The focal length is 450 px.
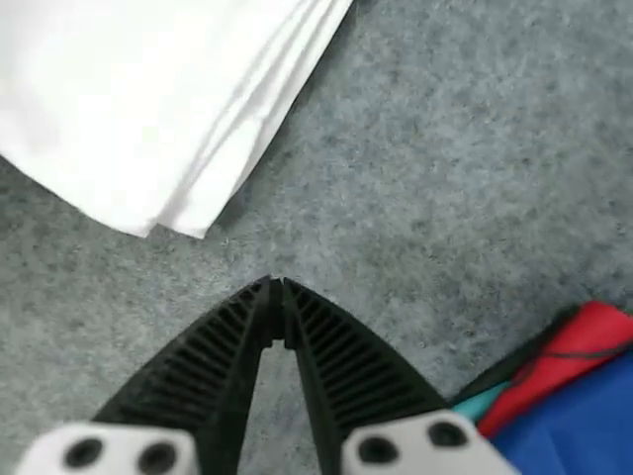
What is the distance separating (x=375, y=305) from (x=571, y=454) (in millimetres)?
80

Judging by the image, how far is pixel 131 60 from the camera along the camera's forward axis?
14.5cm

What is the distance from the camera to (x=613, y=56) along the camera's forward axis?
0.15 metres

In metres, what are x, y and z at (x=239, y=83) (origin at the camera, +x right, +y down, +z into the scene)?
(-0.023, -0.049, 0.148)

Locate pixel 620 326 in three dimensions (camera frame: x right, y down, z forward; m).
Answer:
(0.111, 0.034, 0.161)

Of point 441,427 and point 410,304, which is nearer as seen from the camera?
point 441,427

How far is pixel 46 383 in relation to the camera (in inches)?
7.37

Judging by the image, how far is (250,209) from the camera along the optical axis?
6.44 inches

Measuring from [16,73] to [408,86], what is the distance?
12.8cm

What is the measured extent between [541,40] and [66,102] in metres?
0.16

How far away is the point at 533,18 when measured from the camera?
145 millimetres

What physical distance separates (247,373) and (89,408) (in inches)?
4.83

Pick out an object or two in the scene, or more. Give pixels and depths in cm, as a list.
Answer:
- white shirt [149,89]: 14.8 cm

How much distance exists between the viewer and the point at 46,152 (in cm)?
15.4

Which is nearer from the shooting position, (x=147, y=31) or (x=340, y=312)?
(x=340, y=312)

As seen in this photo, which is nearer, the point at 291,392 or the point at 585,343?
the point at 585,343

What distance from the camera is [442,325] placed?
18.4cm

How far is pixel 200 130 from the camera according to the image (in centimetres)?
15.3
